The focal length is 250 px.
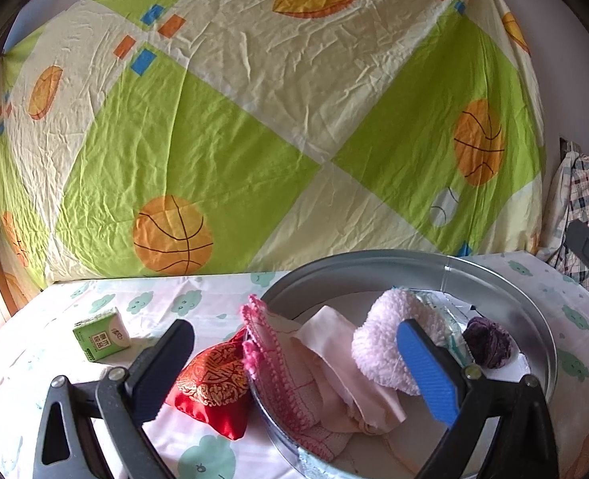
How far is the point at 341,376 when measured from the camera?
0.444 ft

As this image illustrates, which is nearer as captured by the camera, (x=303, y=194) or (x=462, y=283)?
(x=462, y=283)

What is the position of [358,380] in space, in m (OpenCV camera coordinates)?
(0.042, 0.090, 0.135)

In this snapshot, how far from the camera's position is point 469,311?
0.761ft

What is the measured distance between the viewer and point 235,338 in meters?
0.213

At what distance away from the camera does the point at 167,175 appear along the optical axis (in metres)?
0.315

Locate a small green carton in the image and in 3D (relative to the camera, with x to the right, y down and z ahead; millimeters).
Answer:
(102,334), at (-224, 107, 202)

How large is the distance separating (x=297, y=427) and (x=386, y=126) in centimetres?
37.4

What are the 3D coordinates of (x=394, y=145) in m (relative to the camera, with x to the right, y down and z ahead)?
(0.155, -0.147, 0.337)

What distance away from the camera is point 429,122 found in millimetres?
321

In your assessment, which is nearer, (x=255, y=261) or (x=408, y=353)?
(x=408, y=353)

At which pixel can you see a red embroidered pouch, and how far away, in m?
(214, 390), 0.149 m

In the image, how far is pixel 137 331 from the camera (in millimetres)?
262

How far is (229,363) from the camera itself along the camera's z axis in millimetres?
176

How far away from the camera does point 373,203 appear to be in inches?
14.67

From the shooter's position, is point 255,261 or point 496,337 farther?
point 255,261

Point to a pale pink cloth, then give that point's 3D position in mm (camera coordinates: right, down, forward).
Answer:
[342,350], at (32, 74, 149)

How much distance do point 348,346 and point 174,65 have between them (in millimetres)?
404

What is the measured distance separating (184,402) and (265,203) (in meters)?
0.276

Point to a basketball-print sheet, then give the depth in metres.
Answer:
(262,118), 0.298 metres

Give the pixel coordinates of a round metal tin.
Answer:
[537, 330]

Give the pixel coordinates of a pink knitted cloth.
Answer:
(274,362)

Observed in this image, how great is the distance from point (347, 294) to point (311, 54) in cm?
33.4
